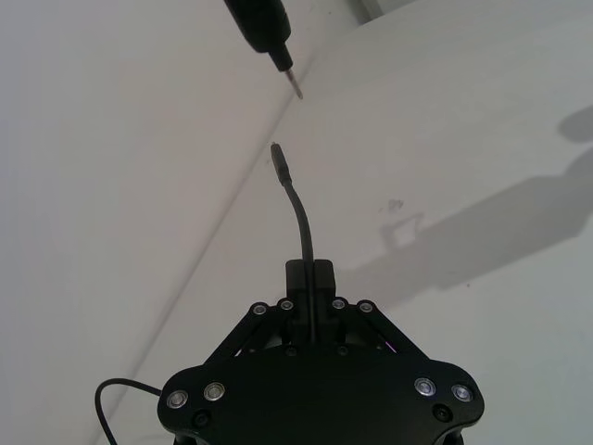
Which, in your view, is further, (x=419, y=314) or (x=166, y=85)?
(x=166, y=85)

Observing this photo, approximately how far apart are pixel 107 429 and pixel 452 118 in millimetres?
542

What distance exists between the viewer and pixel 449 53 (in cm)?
55.8

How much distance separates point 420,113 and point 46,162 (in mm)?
465

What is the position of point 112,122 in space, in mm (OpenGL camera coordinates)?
(-242, 134, -478)

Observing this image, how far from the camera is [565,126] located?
0.350m

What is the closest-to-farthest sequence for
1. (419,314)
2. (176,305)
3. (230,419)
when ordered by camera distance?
(230,419), (419,314), (176,305)

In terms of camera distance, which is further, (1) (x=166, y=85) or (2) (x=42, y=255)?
(1) (x=166, y=85)

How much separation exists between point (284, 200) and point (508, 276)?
11.44 inches

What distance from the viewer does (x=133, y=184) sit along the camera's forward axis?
0.494 metres

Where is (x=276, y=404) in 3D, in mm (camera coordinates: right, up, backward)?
(-5, -48, -97)

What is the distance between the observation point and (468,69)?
50.2cm

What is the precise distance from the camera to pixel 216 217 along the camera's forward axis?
59.0cm

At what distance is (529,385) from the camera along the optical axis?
22.1 centimetres

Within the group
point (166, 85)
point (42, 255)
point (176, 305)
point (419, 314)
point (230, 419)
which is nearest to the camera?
point (230, 419)

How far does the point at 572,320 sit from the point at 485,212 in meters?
0.116

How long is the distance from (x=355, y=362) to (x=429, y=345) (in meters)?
0.183

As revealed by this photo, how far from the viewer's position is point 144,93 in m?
0.512

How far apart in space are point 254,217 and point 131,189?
0.170 m

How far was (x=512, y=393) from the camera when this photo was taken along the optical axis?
0.730 ft

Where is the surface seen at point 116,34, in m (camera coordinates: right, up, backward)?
(-0.240, 0.253, -0.482)

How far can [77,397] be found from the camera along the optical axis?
415 mm

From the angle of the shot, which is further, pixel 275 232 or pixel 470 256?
pixel 275 232
